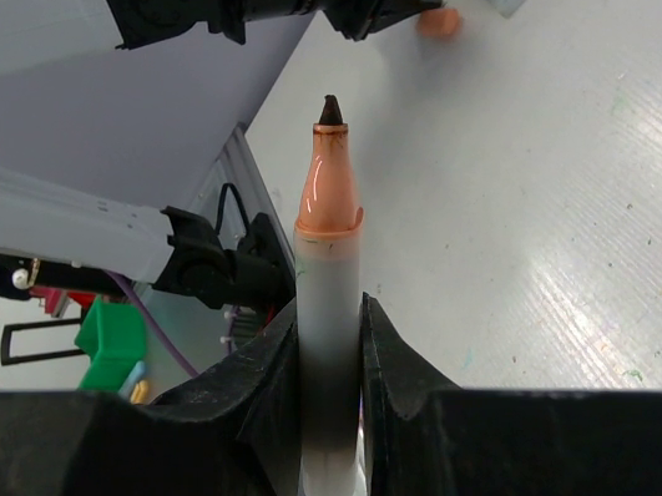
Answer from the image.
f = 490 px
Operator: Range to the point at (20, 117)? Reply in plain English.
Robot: In camera coordinates, the point at (20, 117) has a depth of 655 millimetres.
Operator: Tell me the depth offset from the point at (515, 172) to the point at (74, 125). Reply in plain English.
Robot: The depth of the point at (74, 125) minus the depth of the point at (515, 172) comes out to 316 millimetres.
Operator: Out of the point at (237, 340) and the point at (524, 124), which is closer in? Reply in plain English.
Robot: In the comparison between the point at (237, 340) and the point at (524, 124), the closer to the camera is the point at (524, 124).
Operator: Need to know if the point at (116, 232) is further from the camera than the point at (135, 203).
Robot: no
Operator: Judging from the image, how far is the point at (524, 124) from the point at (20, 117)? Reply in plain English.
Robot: The vector from the point at (524, 124) to the point at (20, 117) has a length of 630 millimetres.
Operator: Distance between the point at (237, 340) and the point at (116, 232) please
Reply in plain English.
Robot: The point at (116, 232) lies at a distance from the point at (237, 340) of about 233 millimetres.
